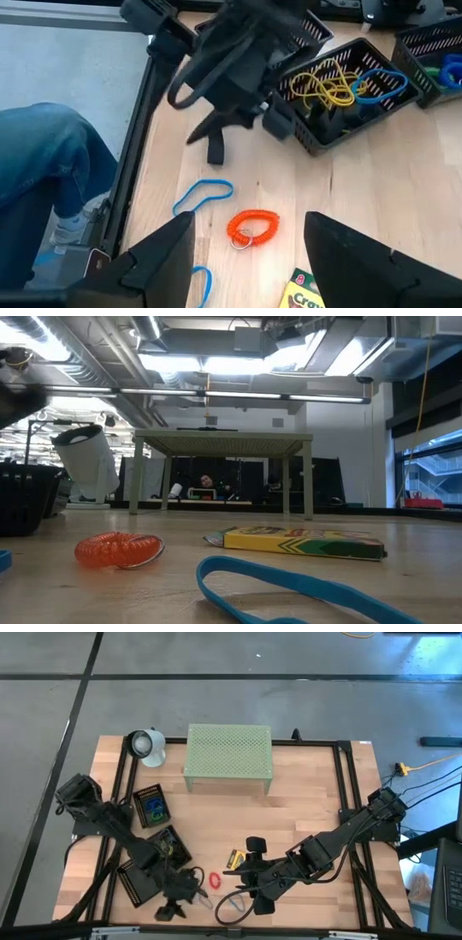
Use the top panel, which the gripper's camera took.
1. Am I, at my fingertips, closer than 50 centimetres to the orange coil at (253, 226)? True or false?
True
